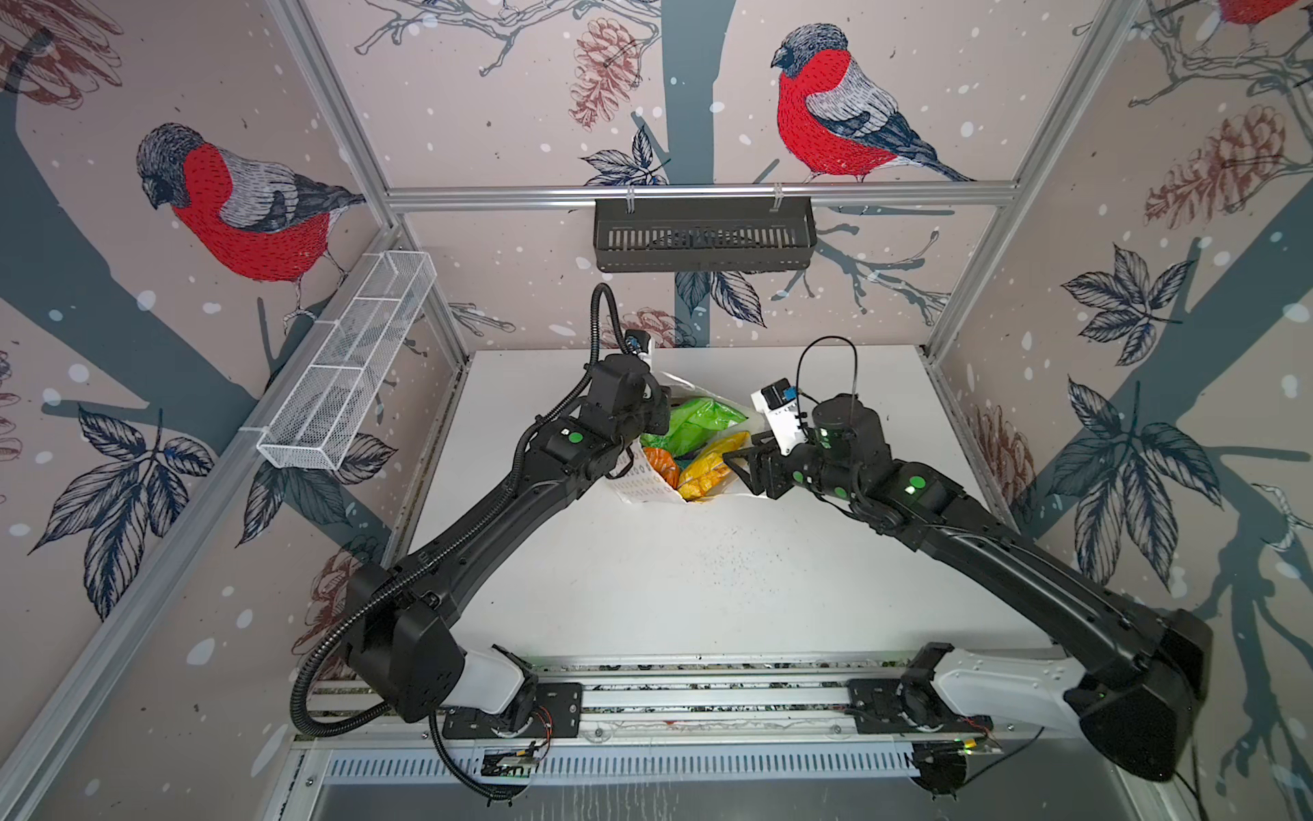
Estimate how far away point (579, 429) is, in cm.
58.3
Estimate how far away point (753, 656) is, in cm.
81.1
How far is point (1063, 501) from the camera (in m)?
0.85
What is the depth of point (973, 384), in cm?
111.1
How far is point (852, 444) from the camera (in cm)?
53.1
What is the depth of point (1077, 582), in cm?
44.5
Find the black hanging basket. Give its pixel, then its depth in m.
(628, 238), 0.950 m
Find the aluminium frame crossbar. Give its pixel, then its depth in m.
(774, 197), 0.915 m
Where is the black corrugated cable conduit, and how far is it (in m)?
(441, 558), 0.434 m
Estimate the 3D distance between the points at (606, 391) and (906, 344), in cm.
95.1
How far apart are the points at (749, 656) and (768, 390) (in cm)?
46.9
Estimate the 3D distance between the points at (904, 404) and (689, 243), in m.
0.60
